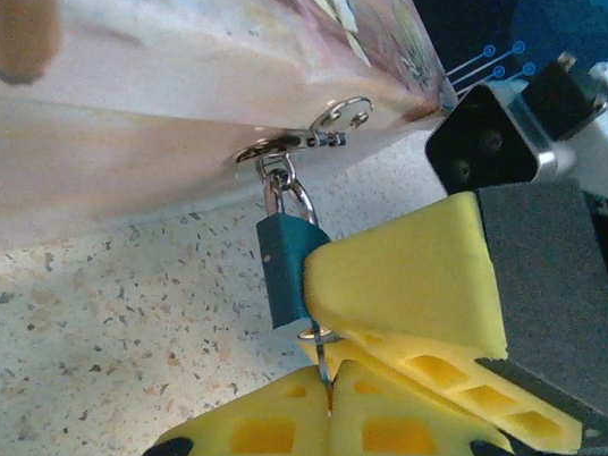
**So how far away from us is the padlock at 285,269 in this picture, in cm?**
Estimated at 9.2cm.

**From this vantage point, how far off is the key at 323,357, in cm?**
Looks like 9.1cm.

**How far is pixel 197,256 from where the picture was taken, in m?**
Approximately 0.154m.

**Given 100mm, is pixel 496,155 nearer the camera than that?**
No.

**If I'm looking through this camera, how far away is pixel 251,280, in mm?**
The camera is 171mm from pixel 251,280.

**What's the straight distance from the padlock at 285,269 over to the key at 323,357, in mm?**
About 20mm apart.

